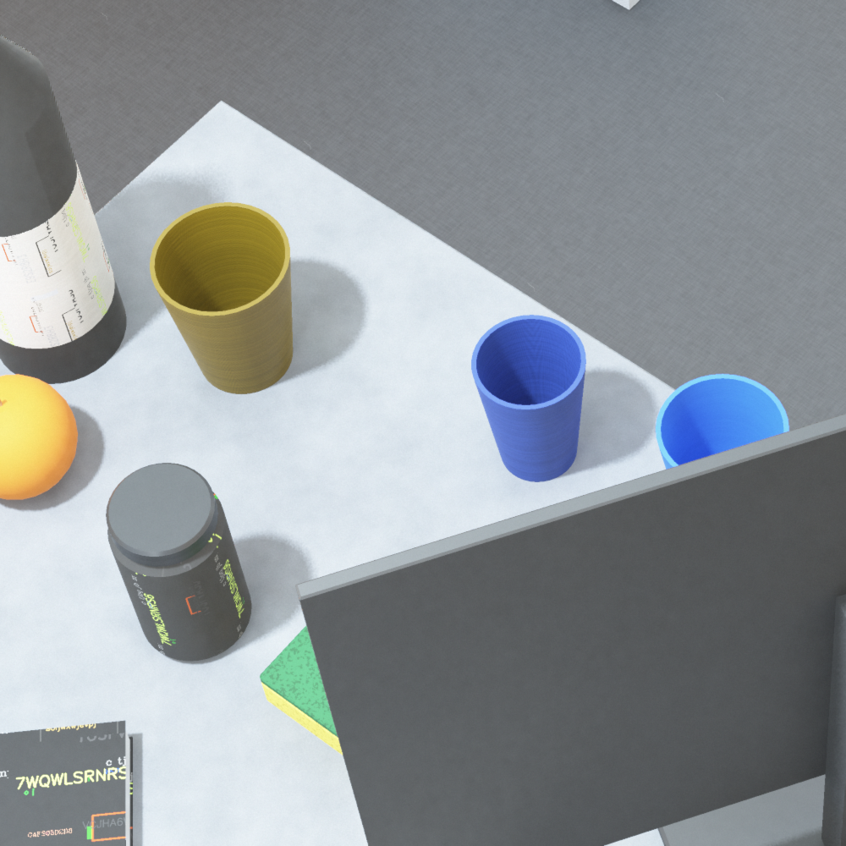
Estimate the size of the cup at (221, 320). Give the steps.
True size ≈ 12.3 cm
Opposite edges: (218, 203), (223, 391)
Size in the image = √((223 - 218)² + (391 - 203)²) = 188 px
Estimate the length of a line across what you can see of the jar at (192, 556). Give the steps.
True size ≈ 6.7 cm
Opposite edges: (123, 580), (234, 543)
Size in the image = √((234 - 123)² + (580 - 543)²) = 117 px
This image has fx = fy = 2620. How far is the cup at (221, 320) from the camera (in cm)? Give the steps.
Depth = focal length × true size / size in the image = 2620 × 12.3 / 188 = 171.4 cm
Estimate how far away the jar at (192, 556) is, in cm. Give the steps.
Depth = focal length × true size / size in the image = 2620 × 6.7 / 117 = 150.0 cm
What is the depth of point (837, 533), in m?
1.187
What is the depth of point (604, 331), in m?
2.827
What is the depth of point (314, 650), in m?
1.134
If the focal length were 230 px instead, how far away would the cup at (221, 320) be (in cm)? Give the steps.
Depth = focal length × true size / size in the image = 230 × 12.3 / 188 = 15.0 cm
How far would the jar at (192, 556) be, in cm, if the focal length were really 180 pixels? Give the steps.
Depth = focal length × true size / size in the image = 180 × 6.7 / 117 = 10.3 cm
